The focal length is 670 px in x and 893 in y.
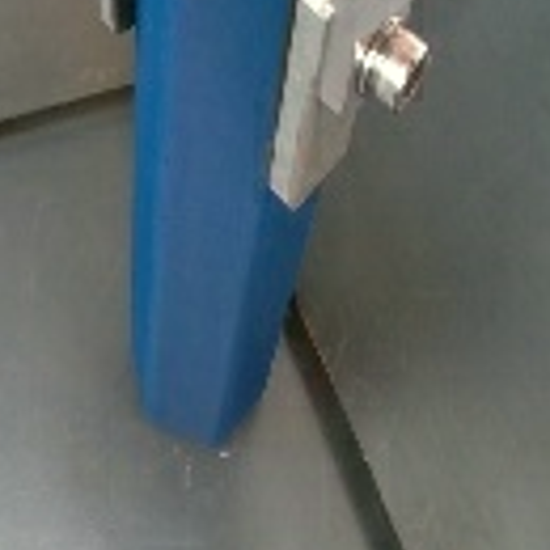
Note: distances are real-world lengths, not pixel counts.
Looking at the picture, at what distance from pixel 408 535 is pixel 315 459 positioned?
36 mm

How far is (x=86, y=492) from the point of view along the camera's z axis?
0.214 meters

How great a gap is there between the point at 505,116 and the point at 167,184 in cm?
12.2

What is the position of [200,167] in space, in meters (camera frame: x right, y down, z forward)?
(-0.017, -0.018, 0.146)

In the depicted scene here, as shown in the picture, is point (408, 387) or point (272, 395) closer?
point (408, 387)

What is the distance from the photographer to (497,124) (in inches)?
8.75

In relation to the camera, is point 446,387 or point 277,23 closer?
point 277,23

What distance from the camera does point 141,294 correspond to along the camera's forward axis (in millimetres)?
192

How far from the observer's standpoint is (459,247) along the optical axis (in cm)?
22.2

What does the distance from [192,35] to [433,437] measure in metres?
0.132

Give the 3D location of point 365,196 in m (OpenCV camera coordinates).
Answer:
(0.031, -0.021, 0.241)

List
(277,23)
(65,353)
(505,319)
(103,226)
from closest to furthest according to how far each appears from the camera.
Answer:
(277,23) < (505,319) < (65,353) < (103,226)

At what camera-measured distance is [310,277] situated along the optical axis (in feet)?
0.806

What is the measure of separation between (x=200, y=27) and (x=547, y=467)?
0.139 metres

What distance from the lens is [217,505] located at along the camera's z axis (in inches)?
8.70

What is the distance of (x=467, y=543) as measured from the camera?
0.675ft

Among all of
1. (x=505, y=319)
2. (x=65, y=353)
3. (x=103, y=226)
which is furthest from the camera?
(x=103, y=226)

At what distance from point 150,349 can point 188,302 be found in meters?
0.028

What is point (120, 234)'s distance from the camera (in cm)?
26.0

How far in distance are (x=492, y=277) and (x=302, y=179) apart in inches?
4.03

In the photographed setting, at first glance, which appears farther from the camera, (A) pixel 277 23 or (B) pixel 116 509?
(B) pixel 116 509

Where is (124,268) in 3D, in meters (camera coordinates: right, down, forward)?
(-0.058, -0.002, 0.254)

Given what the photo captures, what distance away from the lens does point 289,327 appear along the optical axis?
255 millimetres
